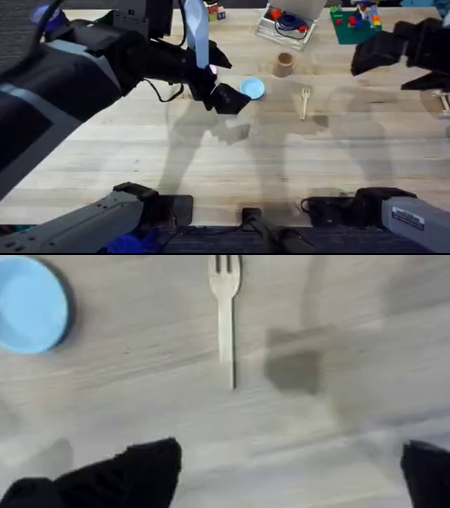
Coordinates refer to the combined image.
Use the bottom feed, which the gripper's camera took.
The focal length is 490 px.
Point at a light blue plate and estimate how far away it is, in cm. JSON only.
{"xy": [22, 304], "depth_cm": 40.5}
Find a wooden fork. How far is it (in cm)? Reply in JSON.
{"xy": [225, 310], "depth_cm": 38.8}
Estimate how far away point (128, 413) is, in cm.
42.5
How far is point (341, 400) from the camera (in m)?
0.400
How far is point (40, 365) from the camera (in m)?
0.421
